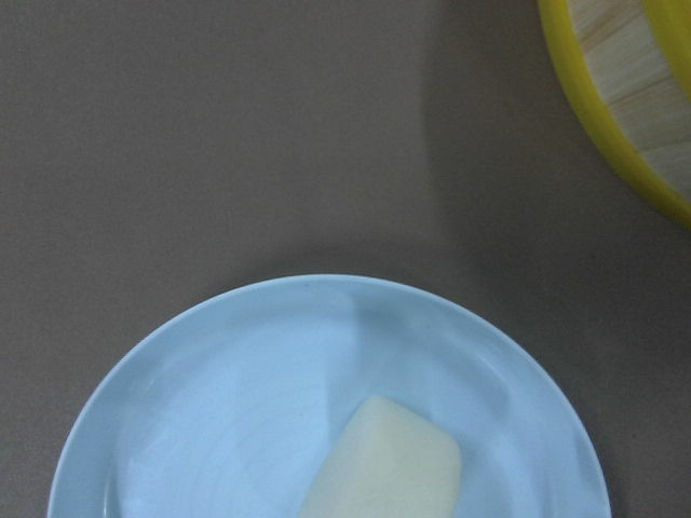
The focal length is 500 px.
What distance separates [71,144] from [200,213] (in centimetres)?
4.8

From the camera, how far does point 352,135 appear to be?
16.5cm

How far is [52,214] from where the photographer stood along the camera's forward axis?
16.8 cm

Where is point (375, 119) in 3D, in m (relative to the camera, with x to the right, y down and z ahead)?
(0.010, -0.047, 0.164)

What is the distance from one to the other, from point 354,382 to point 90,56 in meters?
0.138

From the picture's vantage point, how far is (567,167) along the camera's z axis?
16.5 cm

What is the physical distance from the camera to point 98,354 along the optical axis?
172 mm

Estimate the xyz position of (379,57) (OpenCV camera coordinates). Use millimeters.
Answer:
(11, -66, 163)

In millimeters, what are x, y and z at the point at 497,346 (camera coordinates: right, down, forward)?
(47, 27, 156)

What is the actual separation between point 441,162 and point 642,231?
71 millimetres

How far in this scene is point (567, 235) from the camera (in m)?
0.167

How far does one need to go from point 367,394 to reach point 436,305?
3.9 centimetres

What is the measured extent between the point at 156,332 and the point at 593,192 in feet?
0.481

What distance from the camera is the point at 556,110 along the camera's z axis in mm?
164

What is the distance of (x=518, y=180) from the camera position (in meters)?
0.166

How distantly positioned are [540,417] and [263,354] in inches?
3.59

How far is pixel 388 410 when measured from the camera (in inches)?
6.50

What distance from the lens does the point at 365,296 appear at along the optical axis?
15.7cm
